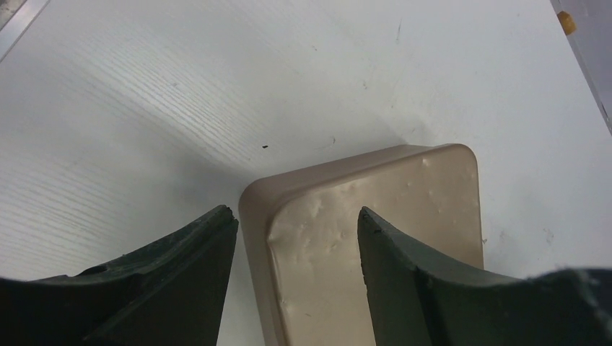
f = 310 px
The image puts the spot at pixel x=173, y=14 at a depth of 195 millimeters.
The difference in camera distance, the spot at pixel x=518, y=254 minus the spot at pixel x=468, y=48, is 104 millimeters.
From the viewpoint of this photo, the spot at pixel x=159, y=148 is 202 millimeters away.
